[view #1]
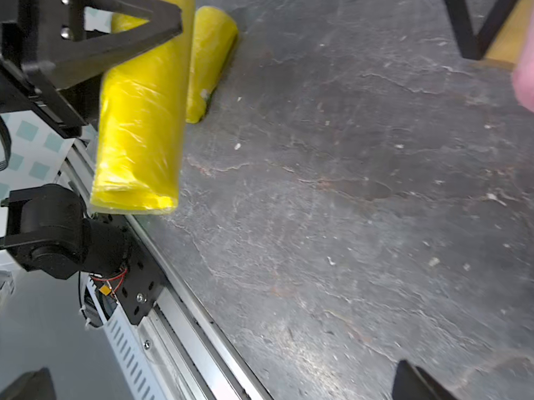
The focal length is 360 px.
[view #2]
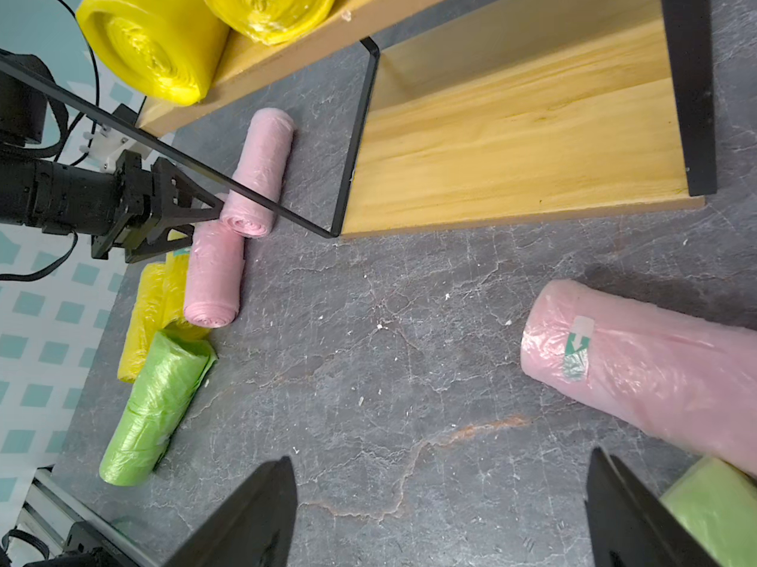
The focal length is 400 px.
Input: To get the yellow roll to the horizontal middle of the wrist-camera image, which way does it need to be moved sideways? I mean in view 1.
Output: right
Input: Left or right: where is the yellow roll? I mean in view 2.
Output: left
